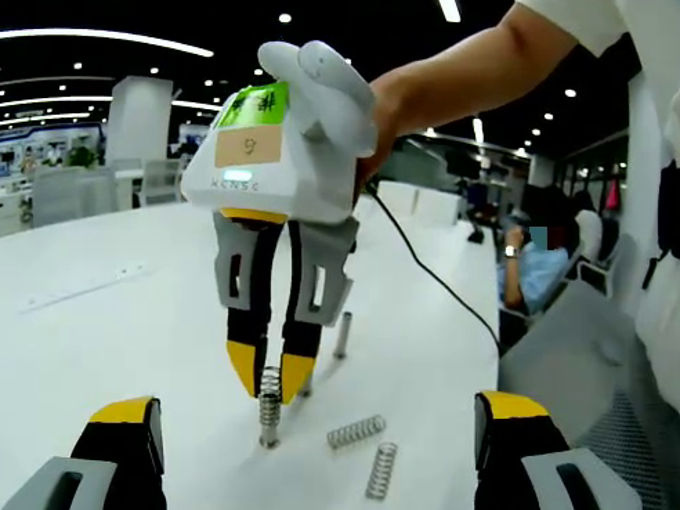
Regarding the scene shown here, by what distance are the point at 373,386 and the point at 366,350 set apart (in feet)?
0.222

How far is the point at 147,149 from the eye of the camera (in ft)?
14.666

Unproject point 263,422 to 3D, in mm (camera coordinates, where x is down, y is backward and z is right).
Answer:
(125, -189, -55)

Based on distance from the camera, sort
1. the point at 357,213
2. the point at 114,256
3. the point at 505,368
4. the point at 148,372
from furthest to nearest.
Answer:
1. the point at 357,213
2. the point at 114,256
3. the point at 505,368
4. the point at 148,372

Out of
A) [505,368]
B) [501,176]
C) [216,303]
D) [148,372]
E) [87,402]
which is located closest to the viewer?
[87,402]

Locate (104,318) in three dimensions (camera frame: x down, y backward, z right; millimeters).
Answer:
(87, -302, -324)

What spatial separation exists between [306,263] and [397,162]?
19.942 ft

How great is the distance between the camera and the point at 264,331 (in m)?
0.182

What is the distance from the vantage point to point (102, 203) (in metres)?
1.023

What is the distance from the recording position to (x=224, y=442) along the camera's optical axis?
7.61 inches

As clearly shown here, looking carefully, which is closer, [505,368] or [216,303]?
[505,368]

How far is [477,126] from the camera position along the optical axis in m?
5.324

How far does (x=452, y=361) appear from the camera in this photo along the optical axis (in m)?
0.355

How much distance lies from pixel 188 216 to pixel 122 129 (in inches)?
197.99

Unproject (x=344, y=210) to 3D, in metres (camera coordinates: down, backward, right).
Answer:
(-0.020, -0.132, 0.002)

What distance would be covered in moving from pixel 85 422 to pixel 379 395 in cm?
29.8

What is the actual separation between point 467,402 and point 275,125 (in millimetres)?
328

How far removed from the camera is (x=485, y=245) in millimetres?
1142

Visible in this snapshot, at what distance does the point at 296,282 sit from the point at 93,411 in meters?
0.237

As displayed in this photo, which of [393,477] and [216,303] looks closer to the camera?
[393,477]

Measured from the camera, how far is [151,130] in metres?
4.428

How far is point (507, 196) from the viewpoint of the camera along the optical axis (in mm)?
4834

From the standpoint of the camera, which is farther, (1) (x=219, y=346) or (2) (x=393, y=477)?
(1) (x=219, y=346)
